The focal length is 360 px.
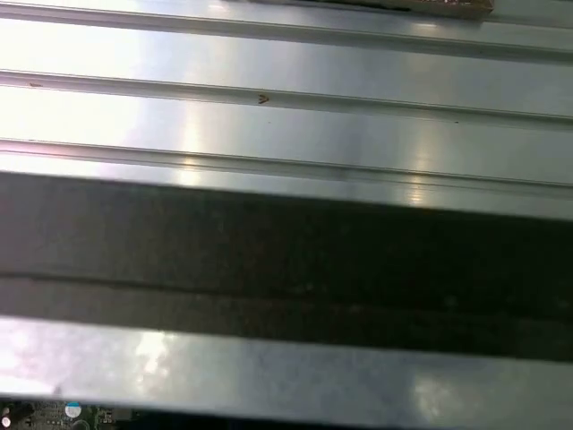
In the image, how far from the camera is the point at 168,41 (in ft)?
0.676

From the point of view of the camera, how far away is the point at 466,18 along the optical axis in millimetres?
209

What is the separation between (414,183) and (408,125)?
3.4 cm

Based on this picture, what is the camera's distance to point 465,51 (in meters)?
0.212

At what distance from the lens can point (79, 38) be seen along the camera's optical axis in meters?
0.204

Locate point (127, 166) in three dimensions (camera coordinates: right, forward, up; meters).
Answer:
(-0.093, 0.210, 0.031)

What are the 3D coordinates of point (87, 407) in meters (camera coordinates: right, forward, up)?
(-0.099, 0.176, -0.094)

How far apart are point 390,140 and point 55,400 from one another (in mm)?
227

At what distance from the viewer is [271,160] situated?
210mm

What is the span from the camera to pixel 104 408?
180 mm

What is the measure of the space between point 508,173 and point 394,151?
0.228 feet

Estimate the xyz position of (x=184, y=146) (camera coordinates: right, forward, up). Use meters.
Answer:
(-0.058, 0.207, 0.042)

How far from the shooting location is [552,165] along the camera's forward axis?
8.28 inches

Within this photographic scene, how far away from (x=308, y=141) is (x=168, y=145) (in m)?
0.082

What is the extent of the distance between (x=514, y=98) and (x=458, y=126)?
0.037 metres

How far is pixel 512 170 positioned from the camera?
21.0 centimetres

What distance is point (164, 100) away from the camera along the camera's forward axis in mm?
207

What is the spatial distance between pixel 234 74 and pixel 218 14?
3.7 centimetres
